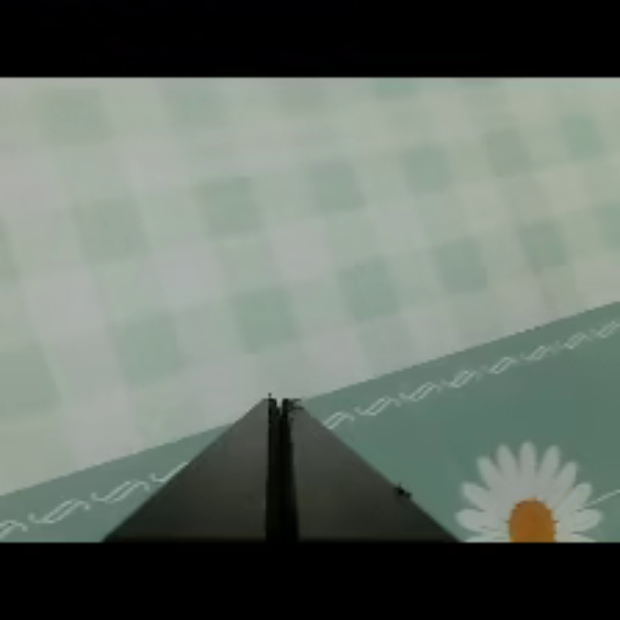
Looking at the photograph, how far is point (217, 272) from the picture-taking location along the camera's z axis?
0.435m

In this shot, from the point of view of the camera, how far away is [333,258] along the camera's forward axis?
0.465 metres

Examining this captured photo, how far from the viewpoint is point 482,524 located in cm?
45.9

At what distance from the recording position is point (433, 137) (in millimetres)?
516

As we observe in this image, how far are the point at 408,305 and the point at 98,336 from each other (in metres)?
0.215

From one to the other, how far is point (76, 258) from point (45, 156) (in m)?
0.068

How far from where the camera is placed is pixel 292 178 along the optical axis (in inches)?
18.40

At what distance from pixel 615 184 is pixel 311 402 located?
0.335 metres

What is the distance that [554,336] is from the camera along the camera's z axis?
510 mm

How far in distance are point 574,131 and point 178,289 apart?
0.364 meters

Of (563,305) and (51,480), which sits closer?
(51,480)

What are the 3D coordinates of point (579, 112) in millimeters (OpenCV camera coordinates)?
(246, -177, 563)

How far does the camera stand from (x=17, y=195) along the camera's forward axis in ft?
1.327

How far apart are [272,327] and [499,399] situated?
177 mm

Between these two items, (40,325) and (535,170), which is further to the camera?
(535,170)

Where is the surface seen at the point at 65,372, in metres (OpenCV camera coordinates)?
(-0.132, 0.030, 0.393)

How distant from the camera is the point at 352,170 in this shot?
1.591 ft

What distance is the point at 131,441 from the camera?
397 mm

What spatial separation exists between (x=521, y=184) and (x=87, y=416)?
376 millimetres

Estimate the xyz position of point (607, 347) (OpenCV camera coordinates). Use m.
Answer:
(0.251, 0.021, 0.524)
